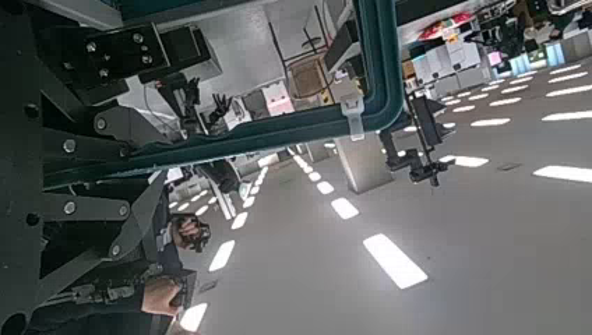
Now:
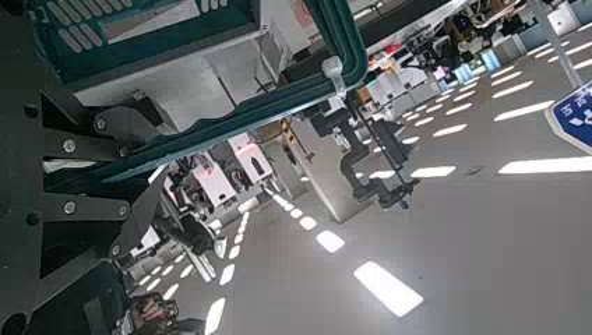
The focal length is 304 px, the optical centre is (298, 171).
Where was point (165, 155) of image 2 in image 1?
moved
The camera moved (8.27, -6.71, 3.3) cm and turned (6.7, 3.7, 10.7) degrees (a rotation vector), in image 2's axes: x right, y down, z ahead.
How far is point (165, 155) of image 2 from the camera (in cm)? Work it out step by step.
Same point in image 1: it moved, so can't triangulate
Estimated depth ≈ 15.6 cm
